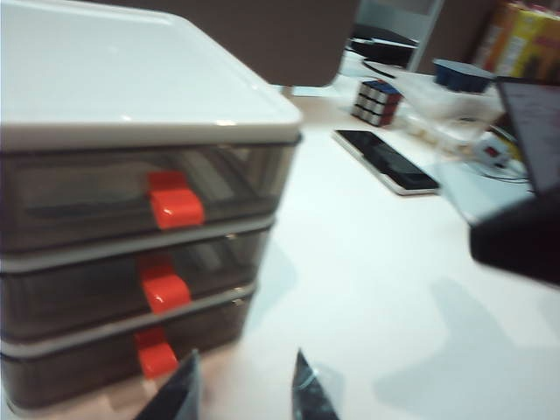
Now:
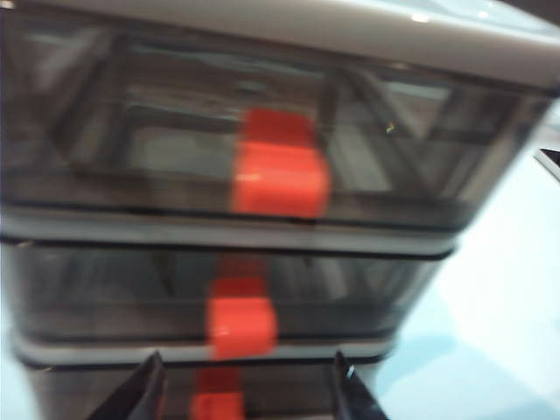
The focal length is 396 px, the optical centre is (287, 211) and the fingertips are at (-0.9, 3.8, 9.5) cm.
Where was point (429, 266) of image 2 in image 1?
[264, 234]
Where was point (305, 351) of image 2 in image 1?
[206, 302]
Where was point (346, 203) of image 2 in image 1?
[213, 209]
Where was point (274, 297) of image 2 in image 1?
[179, 274]
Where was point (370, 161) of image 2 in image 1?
[220, 179]
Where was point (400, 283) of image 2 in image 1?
[251, 248]
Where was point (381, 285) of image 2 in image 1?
[242, 252]
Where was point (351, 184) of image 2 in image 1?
[212, 197]
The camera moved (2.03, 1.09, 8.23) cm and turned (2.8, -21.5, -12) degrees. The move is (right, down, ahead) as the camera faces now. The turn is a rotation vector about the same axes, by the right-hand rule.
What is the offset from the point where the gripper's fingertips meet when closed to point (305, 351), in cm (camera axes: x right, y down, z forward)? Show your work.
Match in image 1: (206, 302)
Lens distortion: small
Without the rotation = (206, 302) rotated by (-2.8, 21.5, 12) degrees = (336, 318)
Parallax in y = 318 - 351 = -33 px
Pixels from centre = 318 - 211 = 107 px
Depth = (focal length · move down - pixels from centre · move ahead) / parallax = (396 · 1.09 - 107 · 8.23) / (-33) = (431.64 - 880.61) / (-33) = -448.97 / (-33) = 13.6 cm
Right of the camera = (x - centre x) · depth / focal length = (305 - 287) · 13.6 / 396 = 0.6 cm
Down from the camera = (y - centre y) · depth / focal length = (351 - 211) · 13.6 / 396 = 4.8 cm
From the fingertips = (right, down, depth) - fingertips = (0.6, 4.8, 13.6) - (-0.9, 3.8, 9.5) = (1.5, 1.0, 4.1) cm
Between the fingers? no
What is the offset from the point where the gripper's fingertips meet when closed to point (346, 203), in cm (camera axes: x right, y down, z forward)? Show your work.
Match in image 1: (213, 209)
Lens distortion: small
Without the rotation = (213, 209) rotated by (-2.8, 21.5, 12) degrees = (362, 229)
Parallax in y = 229 - 203 = 26 px
Pixels from centre = 229 - 211 = 18 px
Depth = (focal length · move down - pixels from centre · move ahead) / parallax = (396 · 1.09 - 18 · 8.23) / 26 = (431.64 - 148.14) / 26 = 283.5 / 26 = 10.9 cm
Right of the camera = (x - centre x) · depth / focal length = (346 - 287) · 10.9 / 396 = 1.6 cm
Down from the camera = (y - centre y) · depth / focal length = (203 - 211) · 10.9 / 396 = -0.2 cm
From the fingertips = (right, down, depth) - fingertips = (1.6, -0.2, 10.9) - (-0.9, 3.8, 9.5) = (2.5, -4.0, 1.4) cm
Between the fingers? no
